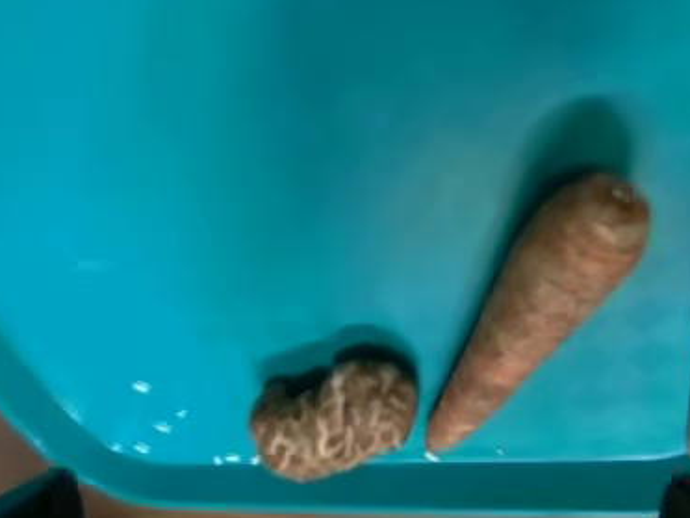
<question>Measure the straight-line distance from the carrot at pixel x=542, y=309 to the tray at pixel x=154, y=173.
(a) 55 mm (b) 118 mm</question>
<answer>b</answer>
<question>is the carrot at pixel x=542, y=309 nearer to camera compared to the tray at pixel x=154, y=173
(a) No (b) Yes</question>
<answer>b</answer>
<question>Seen from the camera, which is farther off, the point at x=529, y=103 or the point at x=0, y=448?
(a) the point at x=529, y=103 (b) the point at x=0, y=448</question>
<answer>b</answer>
<question>Of the point at x=601, y=273 and the point at x=282, y=494, which one is farther from the camera?
(a) the point at x=282, y=494 (b) the point at x=601, y=273</question>
<answer>a</answer>
<question>I'd like the distance from the camera to the point at x=553, y=88.
(a) 140 mm (b) 196 mm</question>
<answer>a</answer>
<question>What depth does the camera see the point at x=638, y=130 at?
(a) 140 mm (b) 280 mm (c) 558 mm (d) 70 mm</question>
<answer>a</answer>
<question>please estimate depth for the point at x=327, y=17
(a) 144 mm (b) 101 mm</question>
<answer>a</answer>
